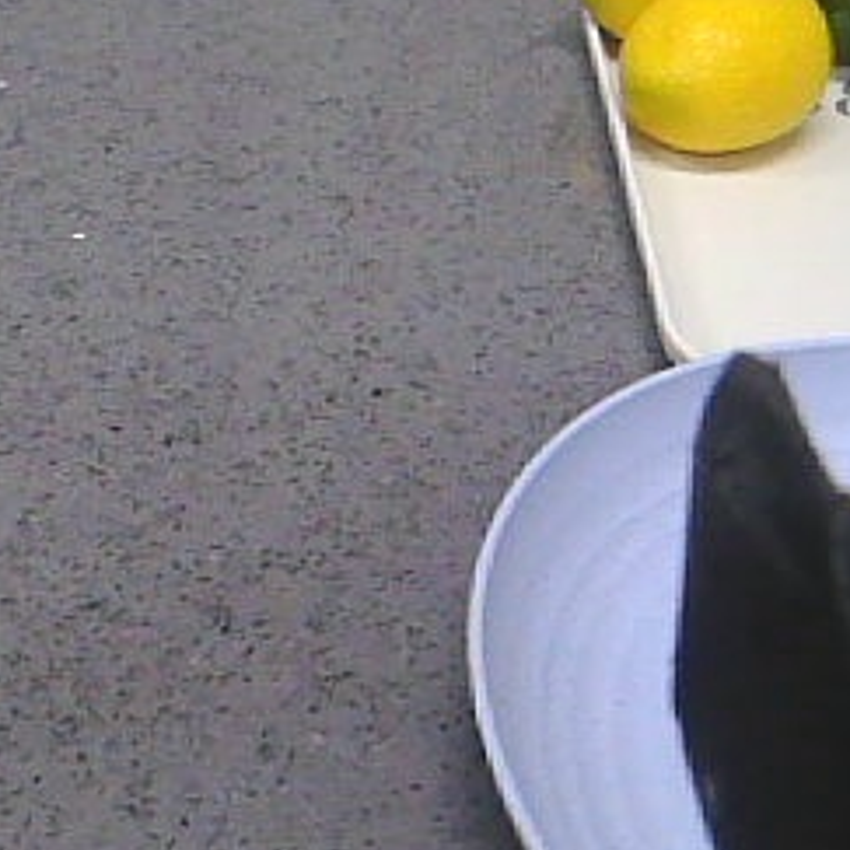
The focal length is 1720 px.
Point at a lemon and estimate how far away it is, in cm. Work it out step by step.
Position in the image: (725, 61)
Opposite edges: (620, 62), (830, 62)
Span in pixels = 830 - 620 = 210 px
Actual span ≈ 6.5 cm
Depth = focal length * actual span / span in pixels = 1720 * 6.5 / 210 = 53.2 cm
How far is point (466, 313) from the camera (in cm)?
47.5
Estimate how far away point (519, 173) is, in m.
0.542
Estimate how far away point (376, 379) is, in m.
0.447
